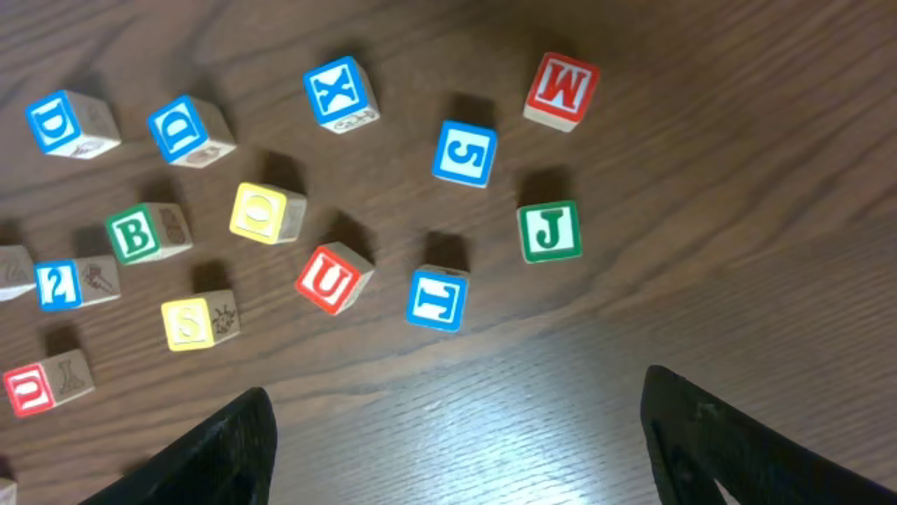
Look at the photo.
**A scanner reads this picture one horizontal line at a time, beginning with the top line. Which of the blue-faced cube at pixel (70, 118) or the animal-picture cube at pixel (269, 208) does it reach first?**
the blue-faced cube

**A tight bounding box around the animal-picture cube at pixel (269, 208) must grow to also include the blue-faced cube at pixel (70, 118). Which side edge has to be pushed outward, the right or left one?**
left

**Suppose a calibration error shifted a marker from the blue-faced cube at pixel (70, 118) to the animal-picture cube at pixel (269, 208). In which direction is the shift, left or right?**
right

